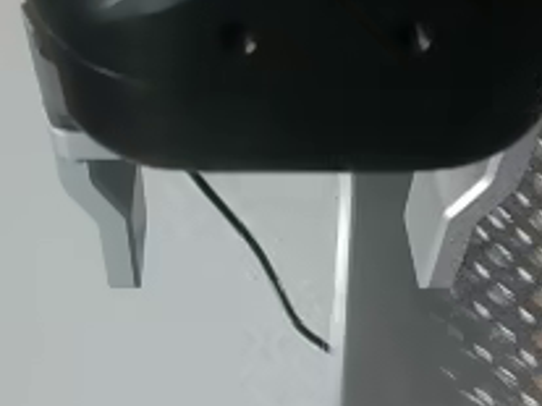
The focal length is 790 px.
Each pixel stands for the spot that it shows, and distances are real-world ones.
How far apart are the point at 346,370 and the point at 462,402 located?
0.176ft

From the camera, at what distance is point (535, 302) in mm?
386

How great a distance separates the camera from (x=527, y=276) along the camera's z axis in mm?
391

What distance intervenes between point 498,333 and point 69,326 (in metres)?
0.208

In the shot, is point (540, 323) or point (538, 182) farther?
point (538, 182)

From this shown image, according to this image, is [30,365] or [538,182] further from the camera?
[538,182]

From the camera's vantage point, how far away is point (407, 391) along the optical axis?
0.370m

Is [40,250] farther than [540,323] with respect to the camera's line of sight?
Yes

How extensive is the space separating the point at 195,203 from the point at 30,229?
8.8 cm

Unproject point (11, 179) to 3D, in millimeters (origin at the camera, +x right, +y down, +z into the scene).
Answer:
(-140, -13, 424)

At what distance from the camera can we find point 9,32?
464 millimetres

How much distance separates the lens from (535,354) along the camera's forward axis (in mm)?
377

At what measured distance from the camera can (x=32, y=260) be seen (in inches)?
15.92

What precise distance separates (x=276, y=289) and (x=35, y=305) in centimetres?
12.2

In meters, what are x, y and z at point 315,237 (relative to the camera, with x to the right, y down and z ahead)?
(0.023, 0.018, 0.409)

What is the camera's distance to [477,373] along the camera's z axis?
1.226 feet

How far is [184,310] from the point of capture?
1.289 ft

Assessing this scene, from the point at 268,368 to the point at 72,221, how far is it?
0.424ft

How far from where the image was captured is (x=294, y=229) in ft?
1.349

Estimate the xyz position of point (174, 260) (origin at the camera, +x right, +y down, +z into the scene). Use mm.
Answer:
(-50, 29, 404)

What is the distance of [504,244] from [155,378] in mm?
182
